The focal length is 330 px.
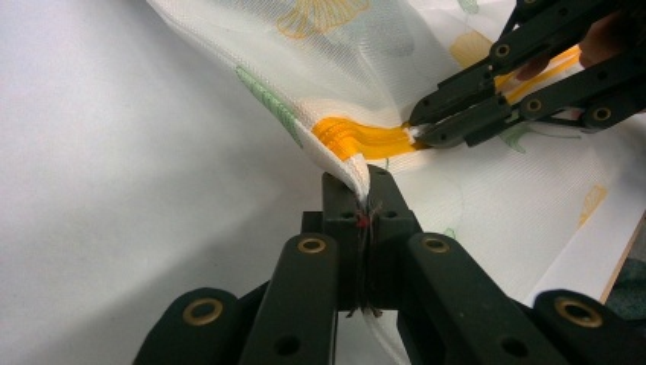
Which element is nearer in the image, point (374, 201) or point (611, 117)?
point (374, 201)

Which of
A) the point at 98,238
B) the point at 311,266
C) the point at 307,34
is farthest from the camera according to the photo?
the point at 307,34

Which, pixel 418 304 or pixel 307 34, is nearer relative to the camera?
pixel 418 304

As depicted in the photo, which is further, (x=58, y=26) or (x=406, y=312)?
(x=58, y=26)

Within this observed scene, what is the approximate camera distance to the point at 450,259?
0.066 meters

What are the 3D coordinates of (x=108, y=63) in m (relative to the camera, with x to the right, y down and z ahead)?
(-0.088, -0.050, 0.135)

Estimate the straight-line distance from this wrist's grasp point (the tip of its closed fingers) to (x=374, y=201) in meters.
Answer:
0.027

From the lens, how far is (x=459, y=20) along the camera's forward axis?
23.8cm

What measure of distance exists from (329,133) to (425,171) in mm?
88

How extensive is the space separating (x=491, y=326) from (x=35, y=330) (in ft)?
0.409

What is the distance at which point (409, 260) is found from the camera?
69 millimetres

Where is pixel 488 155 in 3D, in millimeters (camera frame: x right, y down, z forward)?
(102, -17, 203)

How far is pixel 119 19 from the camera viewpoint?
0.143 metres

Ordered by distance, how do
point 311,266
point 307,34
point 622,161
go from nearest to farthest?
1. point 311,266
2. point 307,34
3. point 622,161

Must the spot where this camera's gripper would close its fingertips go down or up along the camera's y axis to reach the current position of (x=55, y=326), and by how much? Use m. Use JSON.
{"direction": "down", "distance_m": 0.037}

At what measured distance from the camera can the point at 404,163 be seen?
17.8cm

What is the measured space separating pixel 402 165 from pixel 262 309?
0.136 meters

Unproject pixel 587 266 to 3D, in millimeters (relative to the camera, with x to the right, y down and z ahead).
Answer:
(157, 50, 195)

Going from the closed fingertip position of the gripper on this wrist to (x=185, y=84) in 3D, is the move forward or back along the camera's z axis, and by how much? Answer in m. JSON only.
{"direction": "forward", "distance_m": 0.032}

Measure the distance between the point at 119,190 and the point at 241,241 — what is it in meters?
0.049

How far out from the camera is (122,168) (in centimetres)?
12.5

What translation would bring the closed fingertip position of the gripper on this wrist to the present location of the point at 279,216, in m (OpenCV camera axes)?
(-0.028, 0.007, 0.028)

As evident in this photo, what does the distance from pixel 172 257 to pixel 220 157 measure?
0.045 metres

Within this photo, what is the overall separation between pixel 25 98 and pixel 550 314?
0.549 feet

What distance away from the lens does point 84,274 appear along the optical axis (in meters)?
0.109

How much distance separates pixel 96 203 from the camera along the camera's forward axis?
0.387 ft

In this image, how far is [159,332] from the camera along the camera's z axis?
2.05 inches
